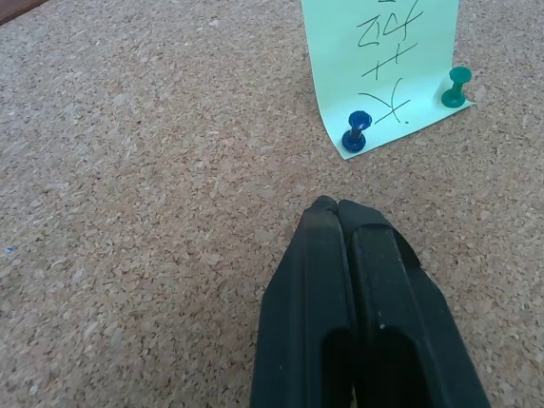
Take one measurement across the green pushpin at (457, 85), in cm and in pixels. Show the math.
True size ~ 1.4 cm
Opposite edges: (450, 108), (463, 67)
Size in pixels = sqrt((463 - 450)**2 + (108 - 67)**2) = 43 px
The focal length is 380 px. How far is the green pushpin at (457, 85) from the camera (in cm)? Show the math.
Depth = focal length * true size / size in pixels = 380 * 1.4 / 43 = 12.4 cm
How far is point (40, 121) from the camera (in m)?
0.13
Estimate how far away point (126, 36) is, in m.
0.16
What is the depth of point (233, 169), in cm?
11.7
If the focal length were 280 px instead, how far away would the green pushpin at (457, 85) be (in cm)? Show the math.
Depth = focal length * true size / size in pixels = 280 * 1.4 / 43 = 9.1 cm
